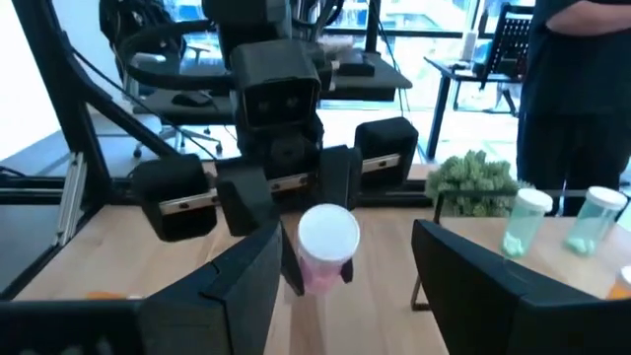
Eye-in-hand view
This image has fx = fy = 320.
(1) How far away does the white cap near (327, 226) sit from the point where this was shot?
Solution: 15.2 cm.
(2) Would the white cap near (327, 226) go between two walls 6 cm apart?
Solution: Yes.
